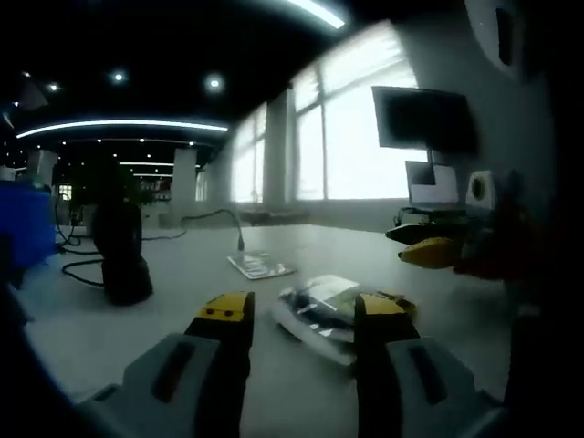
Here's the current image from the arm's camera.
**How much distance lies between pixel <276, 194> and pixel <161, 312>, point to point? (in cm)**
249 centimetres

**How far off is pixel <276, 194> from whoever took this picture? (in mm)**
2651 millimetres

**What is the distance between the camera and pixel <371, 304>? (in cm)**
10 centimetres

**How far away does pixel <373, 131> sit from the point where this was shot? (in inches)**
58 inches

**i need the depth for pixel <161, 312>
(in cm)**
20 centimetres

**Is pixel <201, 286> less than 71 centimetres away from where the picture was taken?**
yes

